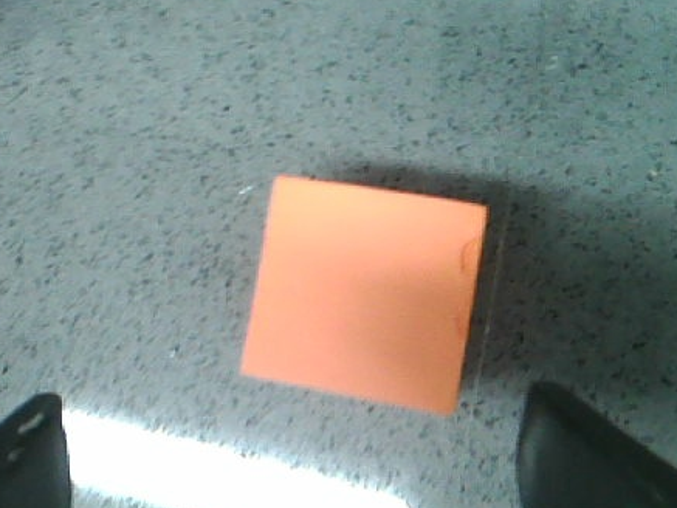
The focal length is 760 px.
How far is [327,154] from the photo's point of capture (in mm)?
280

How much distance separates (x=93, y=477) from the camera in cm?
27.9

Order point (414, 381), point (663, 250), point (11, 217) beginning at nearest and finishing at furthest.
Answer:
point (414, 381)
point (663, 250)
point (11, 217)

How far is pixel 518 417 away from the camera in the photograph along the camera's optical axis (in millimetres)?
266

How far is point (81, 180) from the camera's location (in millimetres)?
289

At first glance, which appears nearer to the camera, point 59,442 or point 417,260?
point 59,442

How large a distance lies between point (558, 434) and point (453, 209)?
0.117 metres

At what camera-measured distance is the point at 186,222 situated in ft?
0.930

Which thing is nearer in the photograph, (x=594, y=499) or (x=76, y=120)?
(x=594, y=499)

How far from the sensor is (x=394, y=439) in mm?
270

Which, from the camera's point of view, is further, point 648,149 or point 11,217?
point 11,217

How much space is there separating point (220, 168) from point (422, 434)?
121mm

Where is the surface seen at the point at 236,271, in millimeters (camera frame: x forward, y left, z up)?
(280, 38, -7)

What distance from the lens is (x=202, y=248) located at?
28.2cm

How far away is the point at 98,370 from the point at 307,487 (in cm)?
8.8

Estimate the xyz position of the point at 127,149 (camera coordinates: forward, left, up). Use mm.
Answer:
(288, 81, 40)

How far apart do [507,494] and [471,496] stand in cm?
1.2

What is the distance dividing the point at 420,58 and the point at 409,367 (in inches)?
4.85

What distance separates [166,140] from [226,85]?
0.101 feet

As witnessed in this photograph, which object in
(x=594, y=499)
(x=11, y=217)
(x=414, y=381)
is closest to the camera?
(x=594, y=499)

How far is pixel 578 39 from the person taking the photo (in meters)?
0.274

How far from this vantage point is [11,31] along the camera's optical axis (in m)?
0.296

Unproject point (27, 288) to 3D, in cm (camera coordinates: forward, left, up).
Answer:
(28.7, 11.9, -1.3)
